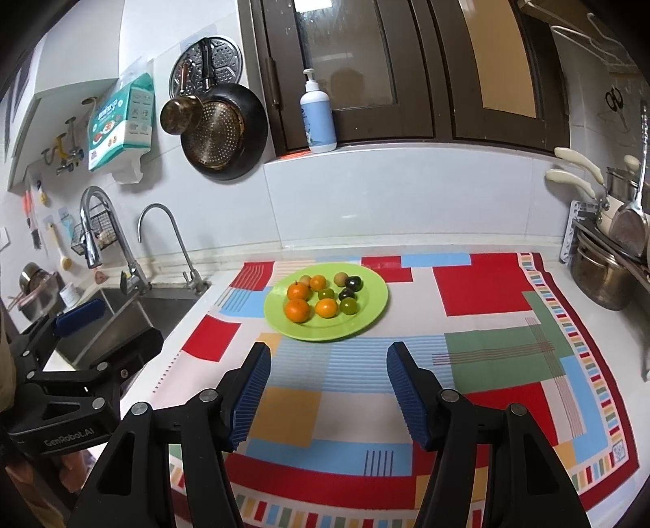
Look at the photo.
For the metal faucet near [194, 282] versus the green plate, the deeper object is the metal faucet.
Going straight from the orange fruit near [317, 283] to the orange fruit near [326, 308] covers 8 centimetres.
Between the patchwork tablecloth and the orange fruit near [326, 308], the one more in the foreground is the patchwork tablecloth.
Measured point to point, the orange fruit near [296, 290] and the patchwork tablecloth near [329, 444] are 27 centimetres apart.
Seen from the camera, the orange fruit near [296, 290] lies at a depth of 44 centimetres.
